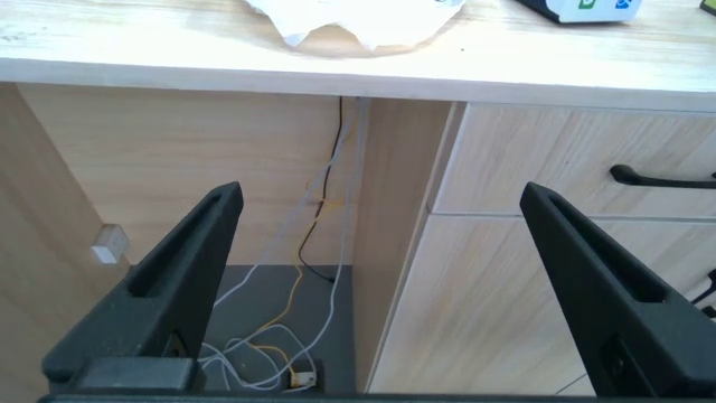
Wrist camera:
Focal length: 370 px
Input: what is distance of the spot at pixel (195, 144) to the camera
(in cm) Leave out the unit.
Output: 82.9
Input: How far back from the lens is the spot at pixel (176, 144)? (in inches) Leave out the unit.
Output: 32.6
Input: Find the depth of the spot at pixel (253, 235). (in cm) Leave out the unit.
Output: 107.5
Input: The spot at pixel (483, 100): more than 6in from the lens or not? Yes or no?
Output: Yes
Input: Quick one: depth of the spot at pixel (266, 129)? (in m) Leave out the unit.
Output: 0.804
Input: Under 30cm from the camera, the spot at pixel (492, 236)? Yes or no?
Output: No
